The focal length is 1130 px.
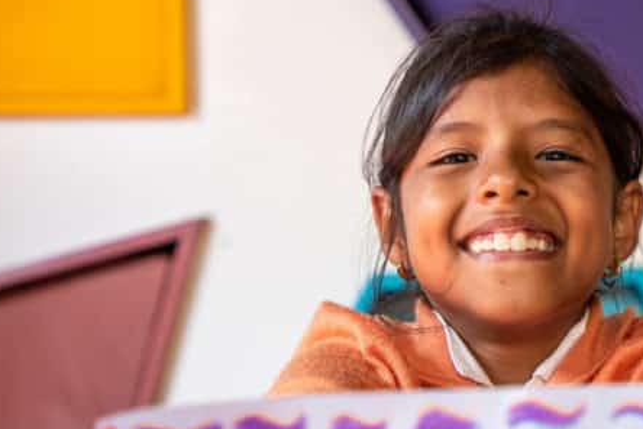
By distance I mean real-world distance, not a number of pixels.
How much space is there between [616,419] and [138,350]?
83 centimetres

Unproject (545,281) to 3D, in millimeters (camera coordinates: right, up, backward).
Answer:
(131, -39, -654)

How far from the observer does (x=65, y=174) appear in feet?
4.12

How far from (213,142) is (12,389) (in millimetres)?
335

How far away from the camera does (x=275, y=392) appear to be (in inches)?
27.8

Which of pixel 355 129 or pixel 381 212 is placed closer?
pixel 381 212

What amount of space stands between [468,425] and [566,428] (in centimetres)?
4

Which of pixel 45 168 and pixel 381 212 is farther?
pixel 45 168

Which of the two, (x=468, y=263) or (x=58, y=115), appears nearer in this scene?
(x=468, y=263)

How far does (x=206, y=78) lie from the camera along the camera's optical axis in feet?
4.08

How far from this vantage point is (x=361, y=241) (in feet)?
3.96

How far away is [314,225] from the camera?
4.00 feet

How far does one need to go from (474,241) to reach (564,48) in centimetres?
18

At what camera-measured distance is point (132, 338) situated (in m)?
1.23

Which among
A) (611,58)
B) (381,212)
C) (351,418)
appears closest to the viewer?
(351,418)

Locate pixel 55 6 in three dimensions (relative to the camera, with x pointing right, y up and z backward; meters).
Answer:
(-0.28, 0.22, -1.28)

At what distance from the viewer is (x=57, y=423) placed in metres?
1.24

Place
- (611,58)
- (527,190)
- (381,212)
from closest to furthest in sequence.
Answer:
(527,190) → (381,212) → (611,58)

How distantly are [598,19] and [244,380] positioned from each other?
0.54 meters

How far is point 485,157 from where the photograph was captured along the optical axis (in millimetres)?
680

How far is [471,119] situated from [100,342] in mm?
660

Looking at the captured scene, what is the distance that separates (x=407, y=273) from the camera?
793 mm

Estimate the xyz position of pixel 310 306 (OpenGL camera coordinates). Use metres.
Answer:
(-0.01, -0.10, -1.22)
